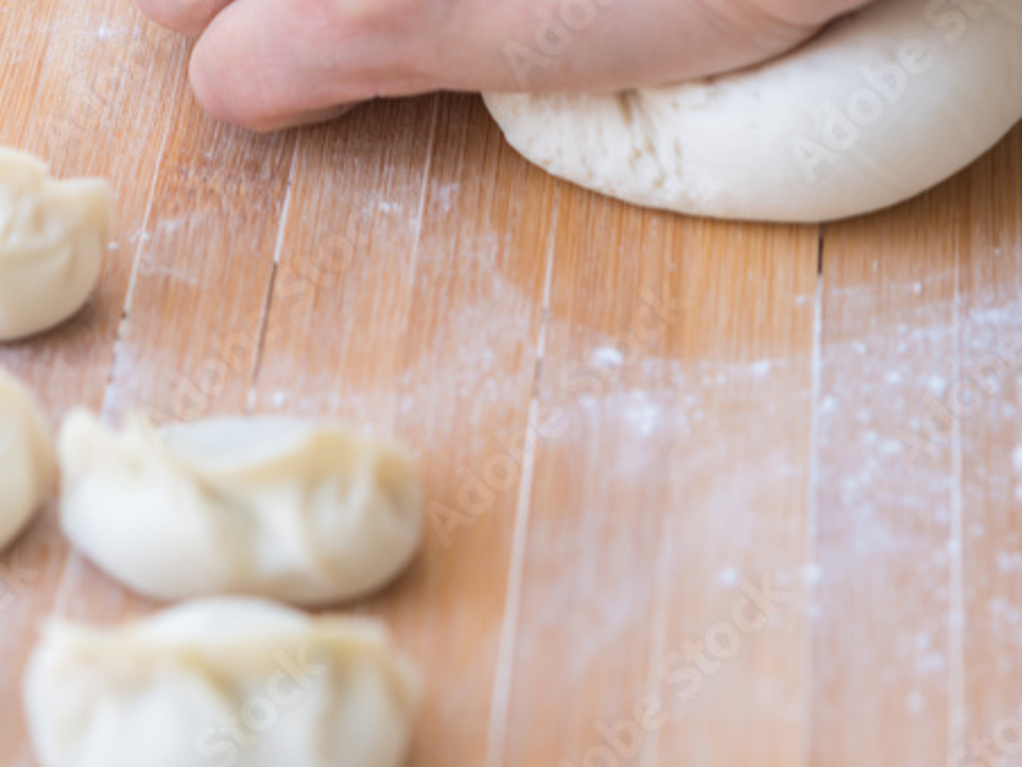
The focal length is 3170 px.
Q: Which one is closer to the lens, the white dough ball at column 858, row 82 or the white dumpling at column 222, row 716, in this image?
A: the white dumpling
Q: Estimate the true distance between the white dumpling at column 222, row 716 and the white dough ball at column 858, row 82. Measure in inches. Round it.
A: approx. 7 inches
Q: What depth would a depth sensor at the camera report for the surface at column 448, row 548? Measure in inches. Round it.
A: approx. 24 inches
Q: If you measured straight from the surface at column 561, row 229 to the surface at column 683, row 609 with a ruler, what would you get? Measure in inches. Round it.
A: approx. 4 inches
Q: Between the surface at column 955, row 105 and the surface at column 448, row 548, what's the distance? Measure in inches. Round it.
A: approx. 5 inches
Q: More than 10 inches between the camera and the surface at column 683, row 609?
A: yes
Q: Need depth of the surface at column 561, row 229 from the camera. Measure in inches. Round it.
A: approx. 26 inches
